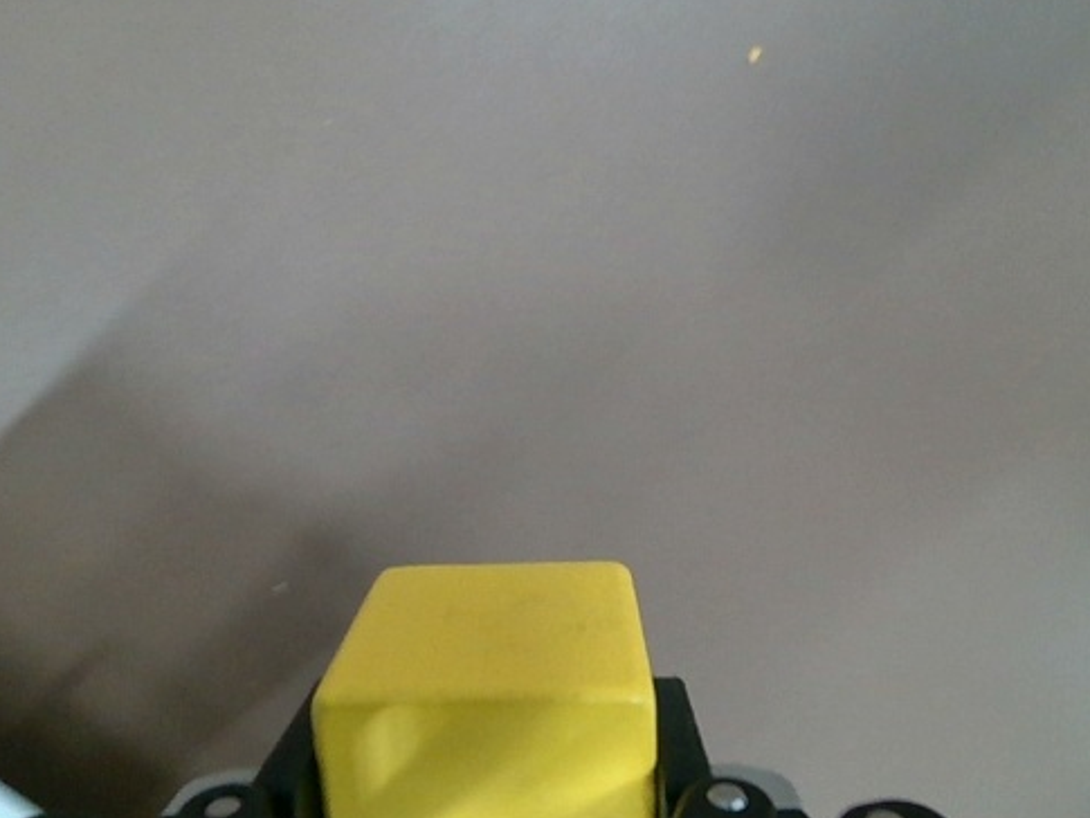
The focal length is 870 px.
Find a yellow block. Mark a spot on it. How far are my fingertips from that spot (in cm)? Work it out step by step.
Where the fingertips would meet: pixel (498, 720), depth ≈ 16.4 cm
Yellow block: pixel (484, 713), depth ≈ 12.7 cm
Ahead = object depth − fingertip depth = 12.7 − 16.4 = -3.7 cm
Right of the fingertips ≈ 0.0 cm
Down from the fingertips ≈ -1.4 cm
Total distance = √(ahead² + right² + down²) = √((-3.7)² + 0.0² + (-1.4)²) = 4.0 cm
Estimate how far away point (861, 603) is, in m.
0.425
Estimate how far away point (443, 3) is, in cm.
33.6
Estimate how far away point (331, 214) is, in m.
0.357
